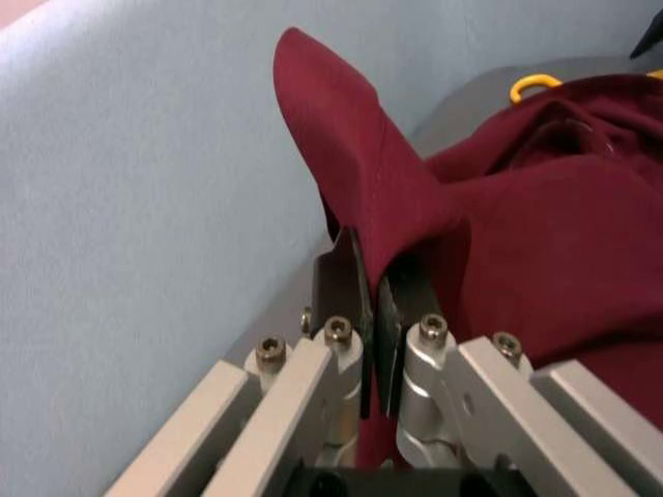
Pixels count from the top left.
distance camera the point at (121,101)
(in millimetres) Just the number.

374

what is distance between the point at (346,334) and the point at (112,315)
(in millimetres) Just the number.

408

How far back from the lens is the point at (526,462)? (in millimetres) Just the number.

63

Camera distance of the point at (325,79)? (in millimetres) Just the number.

137

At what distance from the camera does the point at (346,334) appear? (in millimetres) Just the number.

93

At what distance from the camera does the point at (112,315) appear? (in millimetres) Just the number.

401

